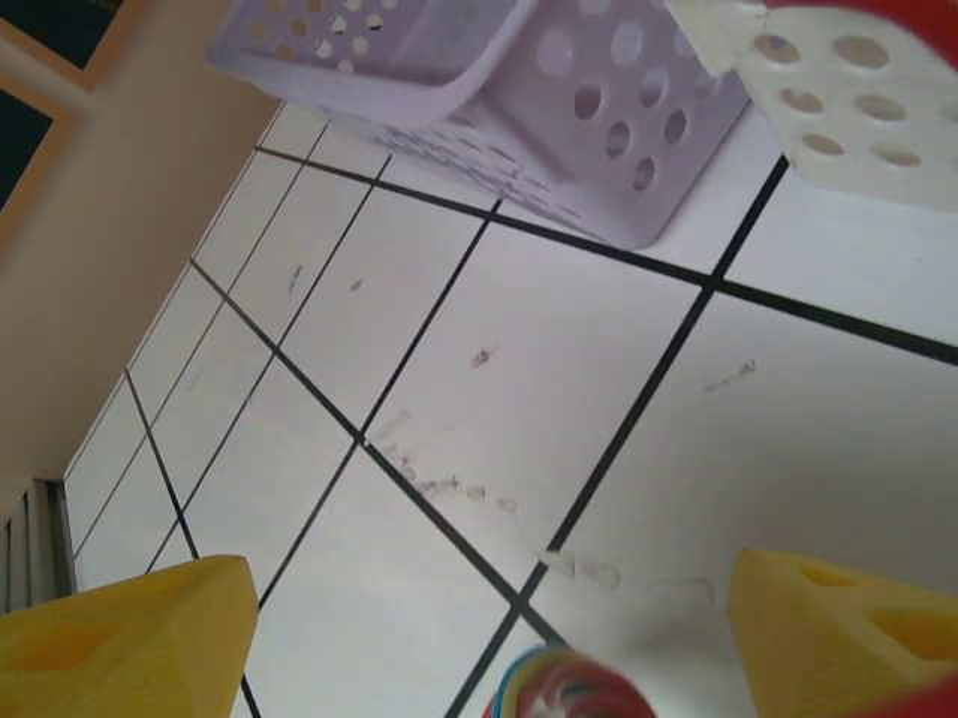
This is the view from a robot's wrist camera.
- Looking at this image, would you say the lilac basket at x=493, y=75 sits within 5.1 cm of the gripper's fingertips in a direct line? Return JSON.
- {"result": false}
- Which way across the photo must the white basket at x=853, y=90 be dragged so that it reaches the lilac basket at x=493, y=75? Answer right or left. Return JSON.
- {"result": "left"}
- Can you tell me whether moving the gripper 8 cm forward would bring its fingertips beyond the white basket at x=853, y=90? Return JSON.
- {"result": true}
